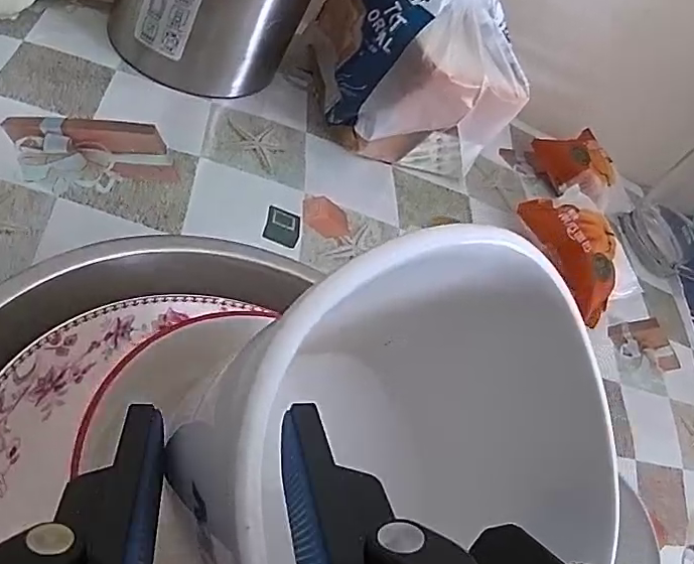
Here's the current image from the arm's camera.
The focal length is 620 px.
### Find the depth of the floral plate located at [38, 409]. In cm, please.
It's about 18.8 cm away.

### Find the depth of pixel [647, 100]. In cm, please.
It's about 56.0 cm away.

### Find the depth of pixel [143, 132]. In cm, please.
It's about 33.7 cm away.

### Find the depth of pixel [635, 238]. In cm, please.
It's about 55.2 cm away.

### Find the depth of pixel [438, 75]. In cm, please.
It's about 34.9 cm away.

